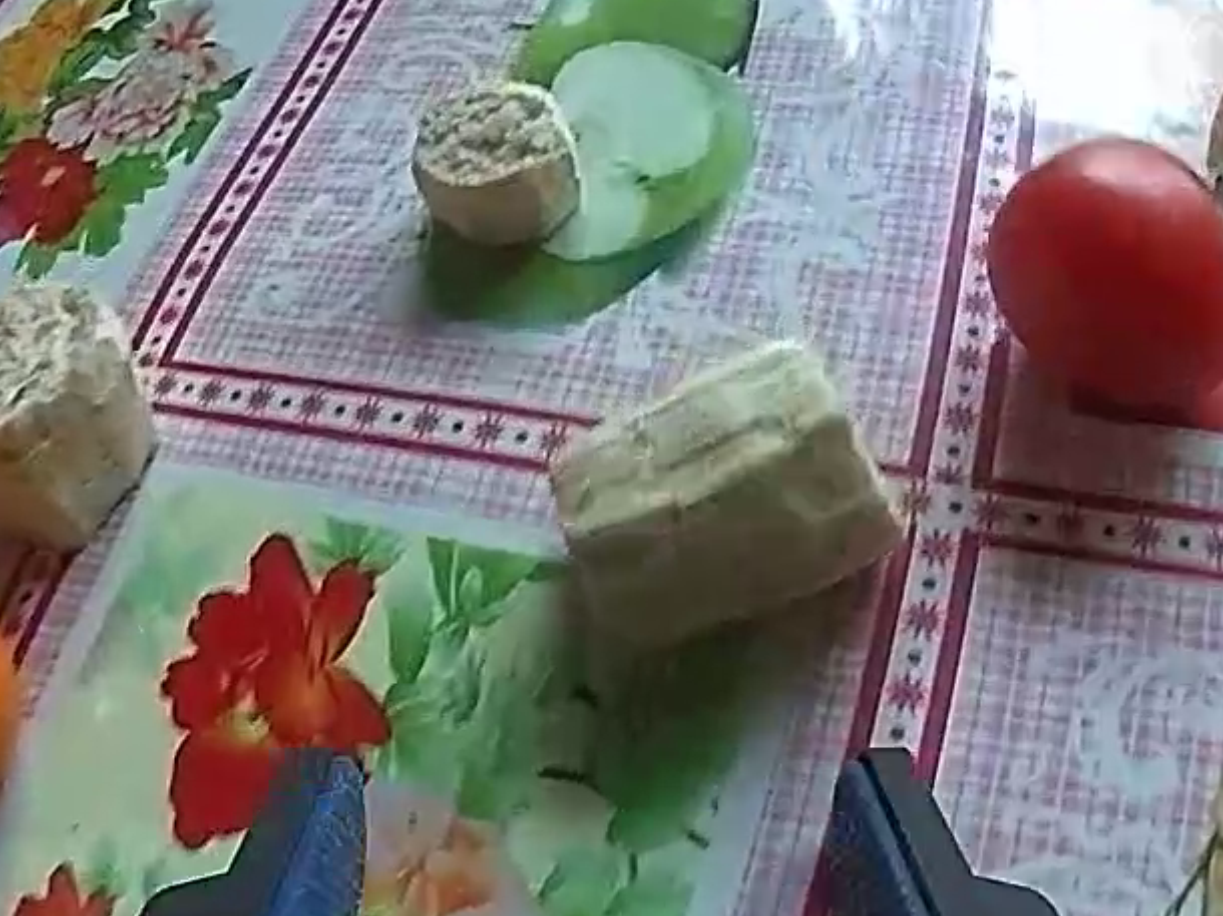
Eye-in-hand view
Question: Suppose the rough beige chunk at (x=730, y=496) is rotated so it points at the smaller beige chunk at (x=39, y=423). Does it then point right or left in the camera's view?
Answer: Left

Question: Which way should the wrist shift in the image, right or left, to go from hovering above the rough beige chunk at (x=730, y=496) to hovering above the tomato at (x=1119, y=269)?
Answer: Right

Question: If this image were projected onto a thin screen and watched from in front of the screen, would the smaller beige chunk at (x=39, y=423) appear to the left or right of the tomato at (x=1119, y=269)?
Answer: Left

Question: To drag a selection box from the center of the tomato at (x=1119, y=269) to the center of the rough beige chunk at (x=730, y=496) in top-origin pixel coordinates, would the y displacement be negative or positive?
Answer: Positive

